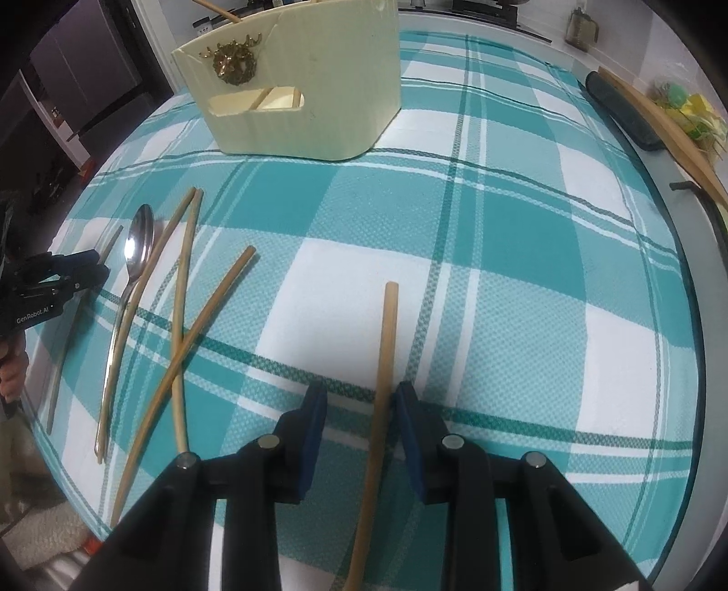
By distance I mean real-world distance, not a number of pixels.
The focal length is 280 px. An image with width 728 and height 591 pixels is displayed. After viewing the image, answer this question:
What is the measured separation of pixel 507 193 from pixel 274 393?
7.58 inches

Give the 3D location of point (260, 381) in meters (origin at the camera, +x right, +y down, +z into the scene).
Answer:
(-0.050, 0.034, 0.132)

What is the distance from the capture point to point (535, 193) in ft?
0.525

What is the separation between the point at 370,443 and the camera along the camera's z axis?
0.380 ft

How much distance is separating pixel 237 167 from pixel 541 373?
0.264 metres

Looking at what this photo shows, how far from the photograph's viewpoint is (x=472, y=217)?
15.6 centimetres

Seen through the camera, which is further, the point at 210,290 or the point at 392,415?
the point at 210,290

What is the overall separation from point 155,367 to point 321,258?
0.126 metres

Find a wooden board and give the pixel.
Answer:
[651, 109]

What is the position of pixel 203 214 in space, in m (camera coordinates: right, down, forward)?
(-0.121, -0.077, 0.183)

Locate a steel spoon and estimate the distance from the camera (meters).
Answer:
[137, 255], 0.161 meters

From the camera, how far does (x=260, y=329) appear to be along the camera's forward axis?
14.2 centimetres

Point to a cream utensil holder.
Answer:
(296, 91)

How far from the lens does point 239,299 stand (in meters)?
0.151

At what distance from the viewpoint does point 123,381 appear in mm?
137

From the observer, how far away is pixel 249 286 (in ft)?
0.503

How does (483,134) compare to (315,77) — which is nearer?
(315,77)

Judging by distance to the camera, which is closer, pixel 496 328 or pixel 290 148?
pixel 496 328

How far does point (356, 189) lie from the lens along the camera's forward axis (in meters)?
0.173

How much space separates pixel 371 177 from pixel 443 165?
5.4 centimetres
